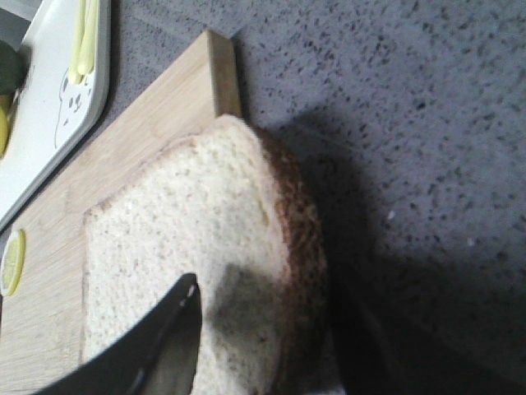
Would carrying the lemon near (15, 247) to the cutting board near (196, 90) move it farther from the camera or closer to the camera?
Answer:
Closer.
In terms of the image's left and right, which way does the bread near (222, 210) go to reach the lemon near (15, 247)?
Answer:
Left.
Which way along the image's horizontal axis does the cutting board near (196, 90) need to go to meet the lemon near (15, 247)? Reply with left or right.
Answer:
Left.
Which way does the lemon near (15, 247) need to move relative to the camera to reach the bread near (222, 210), farther or closer?
Answer:
Closer.
Which vertical direction in the image is the bread near (222, 210) from the cutting board near (196, 90)? Answer up or down.
Answer:
Down.
can you tell me if the lemon near (15, 247) is down or up from the cutting board near (196, 90) in the picture?
Answer:
Down.
